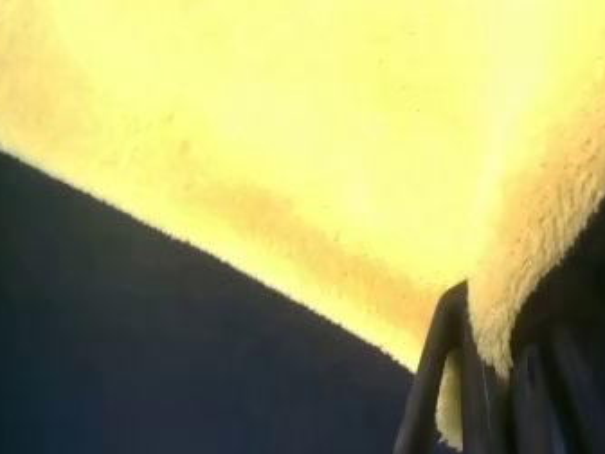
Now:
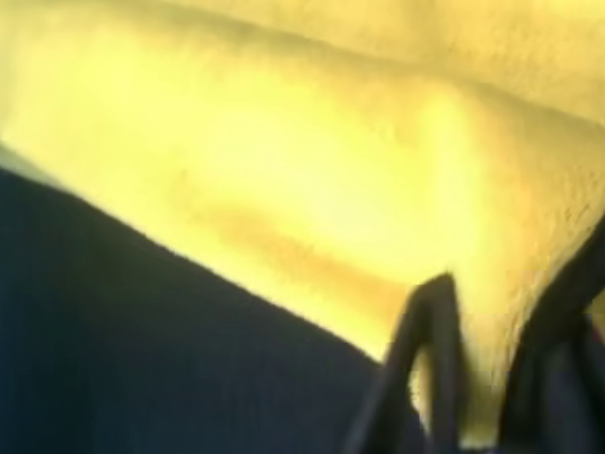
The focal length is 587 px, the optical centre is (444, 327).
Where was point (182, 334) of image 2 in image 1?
[76, 222]
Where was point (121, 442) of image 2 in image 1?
[6, 387]
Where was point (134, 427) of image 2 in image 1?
[22, 365]
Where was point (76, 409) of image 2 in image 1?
out of view
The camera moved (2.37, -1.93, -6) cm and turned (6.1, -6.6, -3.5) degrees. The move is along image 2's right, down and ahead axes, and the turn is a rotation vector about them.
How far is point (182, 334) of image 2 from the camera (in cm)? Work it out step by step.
Same point in image 1: (76, 222)
Lens distortion: small
Corrected for the turn = (76, 222) rotated by (-6.1, 6.6, 3.5) degrees = (173, 271)
Disparity in y = 271 - 334 = -63 px
Pixels from centre = 271 - 327 = -56 px
Depth = (focal length * move down - pixels from centre * move ahead) / disparity = (587 * (-1.93) - (-56) * (-6)) / (-63) = (-1132.91 - 336) / (-63) = -1468.91 / (-63) = 23.3 cm
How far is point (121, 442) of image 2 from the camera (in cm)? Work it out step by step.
Same point in image 1: (6, 387)
Lens distortion: small
Corrected for the turn = (6, 387) rotated by (-6.1, 6.6, 3.5) degrees = (94, 421)
Disparity in x = 94 - 121 = -27 px
Pixels from centre = 94 - 444 = -350 px
Depth = (focal length * move right - pixels from centre * move ahead) / disparity = (587 * 2.37 - (-350) * (-6)) / (-27) = (1391.19 - 2100) / (-27) = -708.81 / (-27) = 26.3 cm
